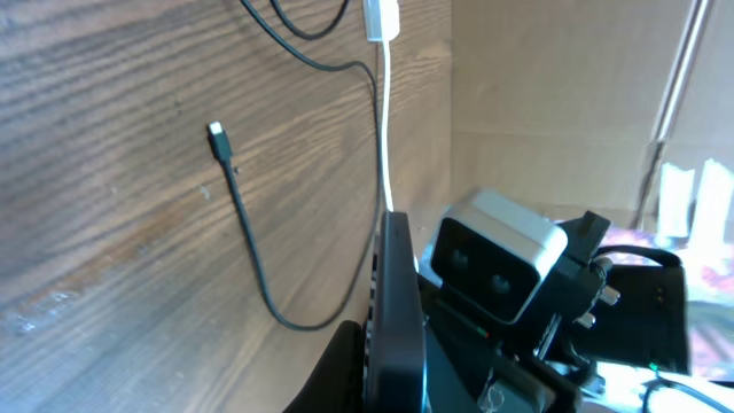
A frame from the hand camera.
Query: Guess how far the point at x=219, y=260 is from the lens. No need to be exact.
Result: 30 centimeters
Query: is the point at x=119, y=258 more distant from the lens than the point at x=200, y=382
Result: No
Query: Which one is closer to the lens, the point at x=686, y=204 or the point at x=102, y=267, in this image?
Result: The point at x=102, y=267
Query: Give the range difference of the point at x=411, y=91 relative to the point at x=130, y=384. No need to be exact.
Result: 41 centimeters
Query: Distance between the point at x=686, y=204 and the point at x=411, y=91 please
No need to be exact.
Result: 67 centimeters
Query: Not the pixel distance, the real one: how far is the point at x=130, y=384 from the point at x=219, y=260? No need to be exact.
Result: 10 centimeters
